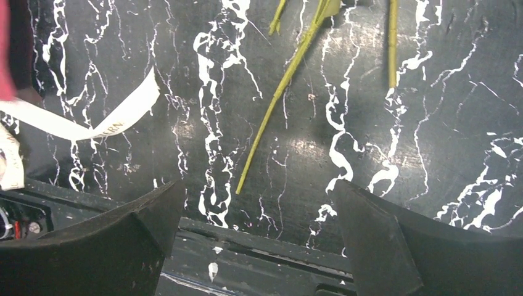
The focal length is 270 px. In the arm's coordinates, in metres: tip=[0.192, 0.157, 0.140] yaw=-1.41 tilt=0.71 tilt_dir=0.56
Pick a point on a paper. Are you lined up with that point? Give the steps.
Paper: at (57, 126)
Going straight down, the gripper lands at: (293, 140)
Gap right in the picture ≈ -0.320 m
Gap up in the picture ≈ 0.003 m
Picture right, in the arm's axes = (cos(yaw), sin(yaw)) = (cos(-1.41), sin(-1.41)) = (0.160, -0.987)
Picture up, in the arm's axes = (-sin(yaw), cos(yaw)) = (0.987, 0.160)
Move = gap right * picture right + gap up * picture up = -0.320 * (0.160, -0.987) + 0.003 * (0.987, 0.160) = (-0.048, 0.316) m
Target = tip + move = (0.192, 0.157) + (-0.048, 0.316) = (0.144, 0.473) m
Length of the move = sqrt((-0.048)^2 + 0.316^2) = 0.320 m
Lined up (within 0.02 m)? 0.320 >= 0.02, so no
